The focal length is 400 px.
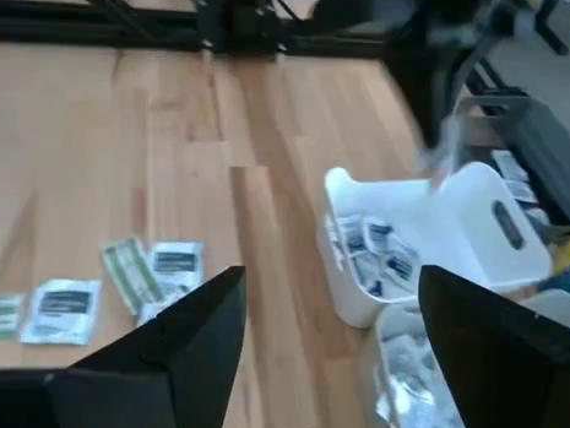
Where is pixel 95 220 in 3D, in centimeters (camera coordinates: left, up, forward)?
(18.5, -0.6, 39.3)

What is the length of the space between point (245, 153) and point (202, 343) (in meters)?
0.416

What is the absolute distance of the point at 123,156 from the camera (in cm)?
44.3

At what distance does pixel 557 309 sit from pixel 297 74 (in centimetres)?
43.9

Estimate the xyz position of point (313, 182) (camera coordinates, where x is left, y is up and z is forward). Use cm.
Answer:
(-3.4, 3.8, 46.7)

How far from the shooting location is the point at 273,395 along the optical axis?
0.326m

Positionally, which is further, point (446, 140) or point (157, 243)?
point (157, 243)

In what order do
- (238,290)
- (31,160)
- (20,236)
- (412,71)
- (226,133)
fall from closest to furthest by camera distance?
(238,290), (412,71), (20,236), (31,160), (226,133)

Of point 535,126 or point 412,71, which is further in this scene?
point 535,126

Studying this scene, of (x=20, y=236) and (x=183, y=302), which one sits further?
(x=20, y=236)

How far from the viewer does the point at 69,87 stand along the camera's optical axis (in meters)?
0.489

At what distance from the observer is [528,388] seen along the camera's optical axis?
0.062 metres

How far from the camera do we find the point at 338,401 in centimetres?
33.2

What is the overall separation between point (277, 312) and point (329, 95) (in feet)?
1.098

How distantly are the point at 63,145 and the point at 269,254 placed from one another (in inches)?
10.07

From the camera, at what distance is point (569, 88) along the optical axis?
234.2 cm

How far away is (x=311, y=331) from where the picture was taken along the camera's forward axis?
363 mm

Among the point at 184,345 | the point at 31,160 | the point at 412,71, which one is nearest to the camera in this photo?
the point at 184,345

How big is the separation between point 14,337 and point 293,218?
0.267 metres

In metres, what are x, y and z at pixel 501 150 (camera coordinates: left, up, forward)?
(-0.306, 0.090, 0.545)

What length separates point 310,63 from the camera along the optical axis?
0.604 meters

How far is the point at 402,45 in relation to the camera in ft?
0.806

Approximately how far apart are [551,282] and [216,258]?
0.336 metres
